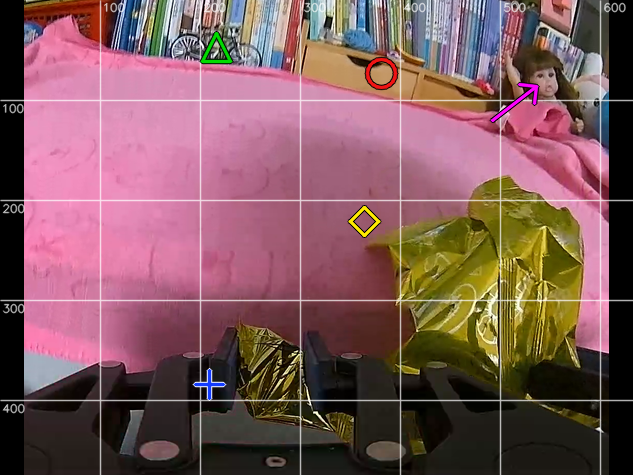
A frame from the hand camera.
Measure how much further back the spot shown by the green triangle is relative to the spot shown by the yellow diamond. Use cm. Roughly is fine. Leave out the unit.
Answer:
42
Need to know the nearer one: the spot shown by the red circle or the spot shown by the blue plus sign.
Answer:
spot shown by the blue plus sign
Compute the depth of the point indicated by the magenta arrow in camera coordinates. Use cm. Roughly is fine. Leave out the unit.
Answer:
66
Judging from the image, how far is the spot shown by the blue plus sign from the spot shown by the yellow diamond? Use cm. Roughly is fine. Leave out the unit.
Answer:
18
